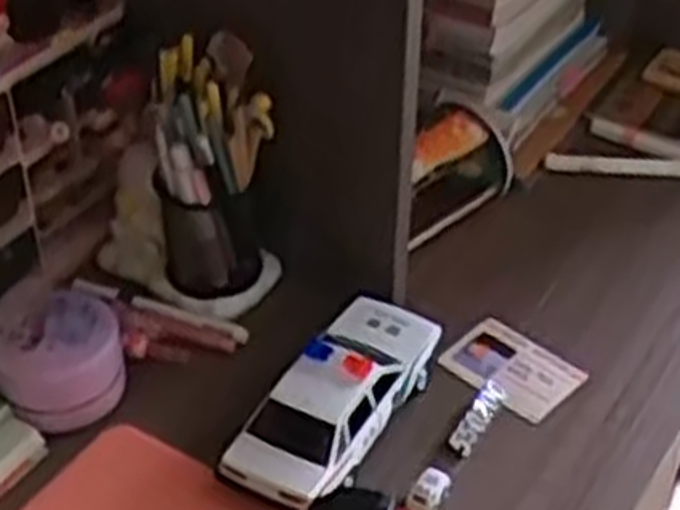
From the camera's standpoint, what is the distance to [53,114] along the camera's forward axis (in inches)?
32.54

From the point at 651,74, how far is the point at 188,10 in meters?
0.46

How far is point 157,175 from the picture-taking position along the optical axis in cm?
82.3

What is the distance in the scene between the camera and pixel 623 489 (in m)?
0.78

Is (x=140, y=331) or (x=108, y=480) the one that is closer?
(x=108, y=480)

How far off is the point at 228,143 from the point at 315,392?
173mm

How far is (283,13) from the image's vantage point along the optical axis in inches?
31.16

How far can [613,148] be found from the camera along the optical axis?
1021 mm

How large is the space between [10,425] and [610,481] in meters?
0.38

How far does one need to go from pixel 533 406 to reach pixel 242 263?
0.23 m

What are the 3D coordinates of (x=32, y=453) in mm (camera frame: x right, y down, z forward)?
(-192, 124, 768)

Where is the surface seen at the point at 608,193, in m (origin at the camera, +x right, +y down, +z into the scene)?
(0.219, -0.050, 0.983)

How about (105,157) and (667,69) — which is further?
(667,69)

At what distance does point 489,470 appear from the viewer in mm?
766

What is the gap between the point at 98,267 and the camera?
0.92m

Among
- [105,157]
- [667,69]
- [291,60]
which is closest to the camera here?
[291,60]

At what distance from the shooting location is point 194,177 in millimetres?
804

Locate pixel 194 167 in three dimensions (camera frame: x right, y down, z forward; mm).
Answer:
(-95, -57, 802)

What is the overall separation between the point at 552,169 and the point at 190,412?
0.37m

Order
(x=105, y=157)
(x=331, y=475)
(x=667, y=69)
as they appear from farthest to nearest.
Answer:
1. (x=667, y=69)
2. (x=105, y=157)
3. (x=331, y=475)

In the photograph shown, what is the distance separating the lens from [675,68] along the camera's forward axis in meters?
1.07

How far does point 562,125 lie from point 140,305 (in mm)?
429

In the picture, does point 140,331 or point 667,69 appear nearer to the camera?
point 140,331
